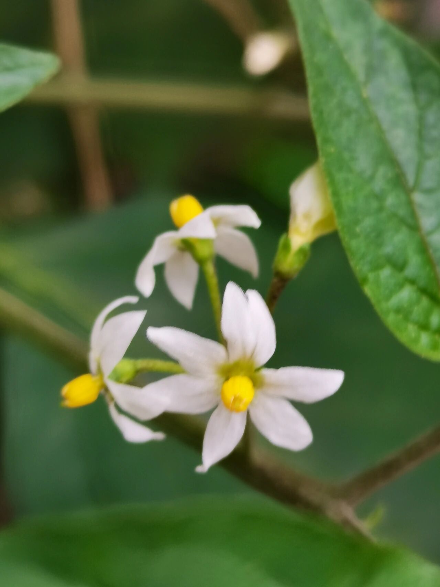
[request] The flower cluster @ column 202, row 357: how wide? Roughly is fine. Use a full sentence.
[reply] To fit around the flower cluster @ column 202, row 357, the fingers should spread 12 millimeters.
